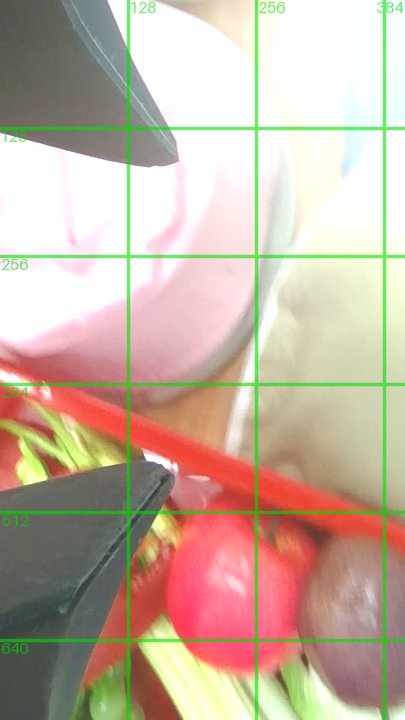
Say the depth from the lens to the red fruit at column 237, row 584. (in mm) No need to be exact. 249 mm
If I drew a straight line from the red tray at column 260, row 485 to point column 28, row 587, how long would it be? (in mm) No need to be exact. 182 mm
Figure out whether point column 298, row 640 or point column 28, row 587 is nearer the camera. Point column 28, row 587
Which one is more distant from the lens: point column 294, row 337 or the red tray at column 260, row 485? Point column 294, row 337
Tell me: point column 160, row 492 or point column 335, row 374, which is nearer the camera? Point column 160, row 492
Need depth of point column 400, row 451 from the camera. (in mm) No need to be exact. 245 mm
